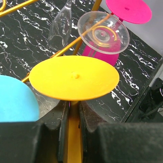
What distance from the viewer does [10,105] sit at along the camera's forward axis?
10.8cm

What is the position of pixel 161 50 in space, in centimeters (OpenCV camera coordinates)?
(42.1, -16.3, 71.3)

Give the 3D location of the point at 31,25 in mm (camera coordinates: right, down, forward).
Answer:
(-211, -237, 555)

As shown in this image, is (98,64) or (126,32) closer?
(98,64)

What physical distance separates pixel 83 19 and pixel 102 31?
2.8cm

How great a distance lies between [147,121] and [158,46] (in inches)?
16.22

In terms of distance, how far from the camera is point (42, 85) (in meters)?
0.10

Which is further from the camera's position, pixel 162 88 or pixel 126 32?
pixel 162 88

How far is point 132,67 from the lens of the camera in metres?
0.62

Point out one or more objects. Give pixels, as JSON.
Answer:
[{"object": "thin orange-gold wire rack", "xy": [66, 49]}]

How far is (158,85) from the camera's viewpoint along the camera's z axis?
592mm

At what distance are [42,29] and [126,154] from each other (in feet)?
2.00

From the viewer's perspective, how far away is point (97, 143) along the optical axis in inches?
1.71

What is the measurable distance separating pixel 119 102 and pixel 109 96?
46mm

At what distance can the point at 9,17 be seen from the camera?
540mm

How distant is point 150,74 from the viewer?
2.070 ft

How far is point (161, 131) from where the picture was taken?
1.30 inches

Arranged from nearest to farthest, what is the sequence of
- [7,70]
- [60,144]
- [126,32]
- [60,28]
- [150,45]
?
1. [60,144]
2. [126,32]
3. [60,28]
4. [7,70]
5. [150,45]
